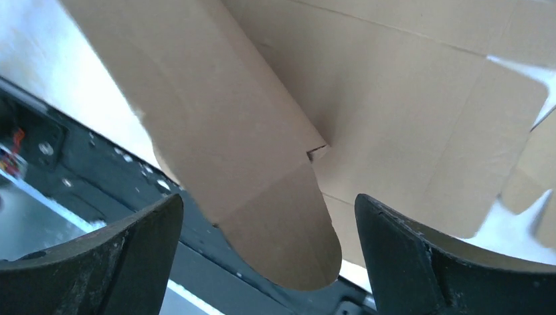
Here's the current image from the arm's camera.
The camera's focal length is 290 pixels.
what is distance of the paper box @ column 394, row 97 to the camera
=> 11.6in.
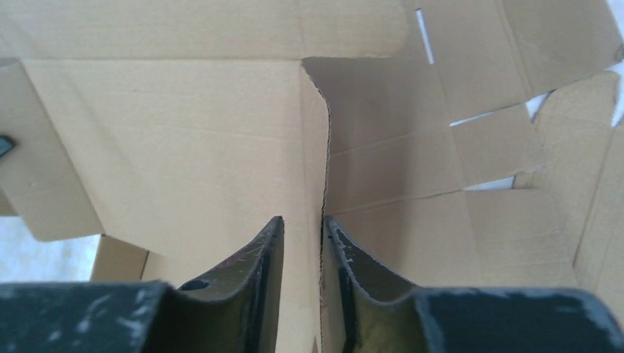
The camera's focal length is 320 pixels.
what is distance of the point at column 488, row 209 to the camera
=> 10.1in.
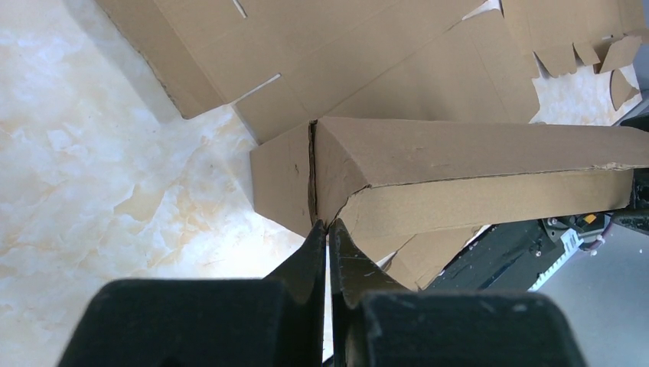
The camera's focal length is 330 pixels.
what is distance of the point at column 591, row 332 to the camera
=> 21.2in.
